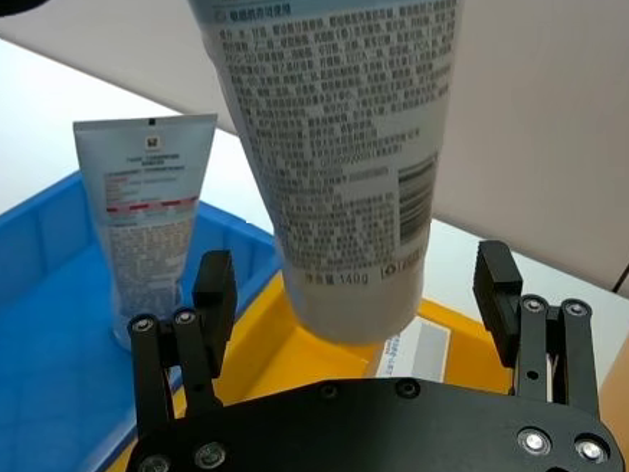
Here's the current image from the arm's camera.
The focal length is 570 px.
Range to pixel (433,308) (inches)? Roughly is fine. Format: JSON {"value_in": 15}
is pixel (110,336) nearer to camera compared to pixel (166,344)
Format: JSON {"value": false}
Answer this for the image: pixel (465,46) closer to the camera than pixel (622,403)? Format: JSON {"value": false}
Which one is closer to the lens, pixel (219,454) or pixel (580,357), in this image? Format: JSON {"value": "pixel (219,454)"}
dist pixel (110,336) to pixel (433,308) (inches)? Roughly is fine. Format: JSON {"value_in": 9}
